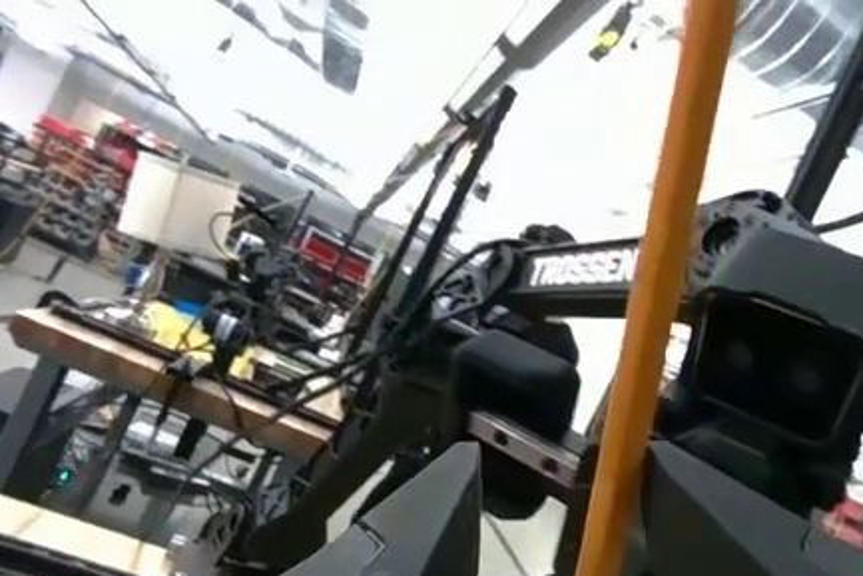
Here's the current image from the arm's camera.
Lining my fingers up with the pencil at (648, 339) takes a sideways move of 0.9 cm right.
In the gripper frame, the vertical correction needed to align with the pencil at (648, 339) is 2.7 cm up.
